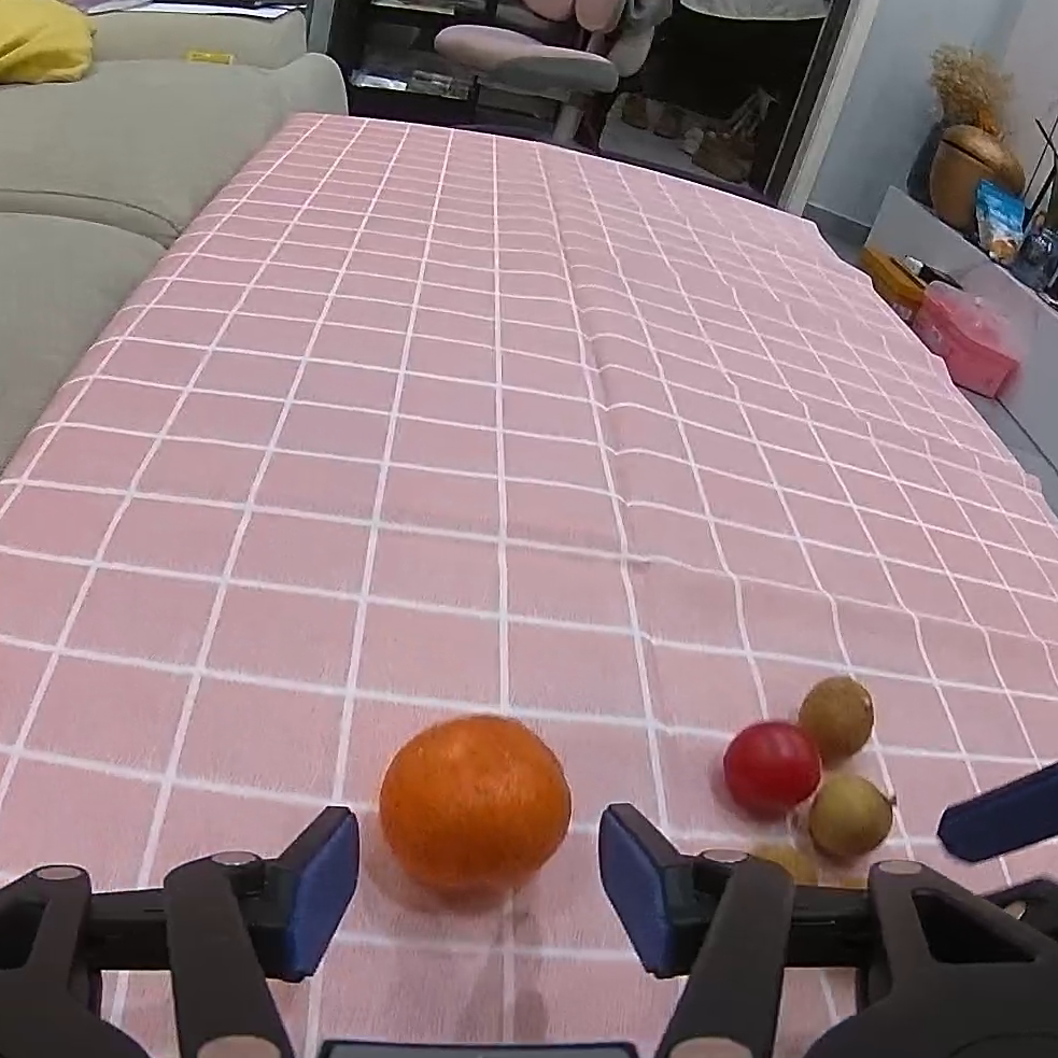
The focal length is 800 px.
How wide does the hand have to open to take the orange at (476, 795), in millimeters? 46 millimeters
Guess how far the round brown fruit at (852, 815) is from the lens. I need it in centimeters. 22.1 centimeters
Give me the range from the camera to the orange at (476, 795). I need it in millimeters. 185 millimeters
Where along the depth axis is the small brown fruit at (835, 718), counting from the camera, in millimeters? 248 millimeters
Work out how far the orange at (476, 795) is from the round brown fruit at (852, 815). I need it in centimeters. 12.1 centimeters
